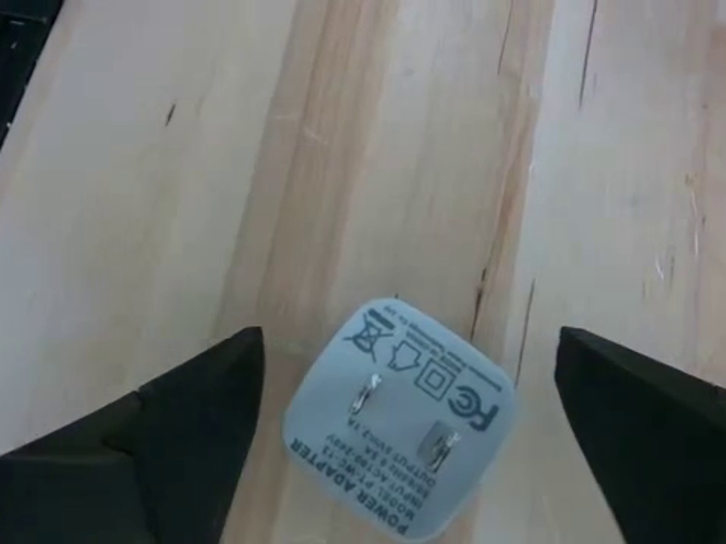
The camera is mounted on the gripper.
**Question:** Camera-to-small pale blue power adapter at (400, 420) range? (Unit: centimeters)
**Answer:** 7.9 cm

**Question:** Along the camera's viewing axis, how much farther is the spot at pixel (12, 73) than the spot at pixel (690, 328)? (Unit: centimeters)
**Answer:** 2.3 cm

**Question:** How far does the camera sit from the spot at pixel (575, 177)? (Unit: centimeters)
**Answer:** 13.0 cm

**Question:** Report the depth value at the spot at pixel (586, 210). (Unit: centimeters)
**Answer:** 12.8 cm

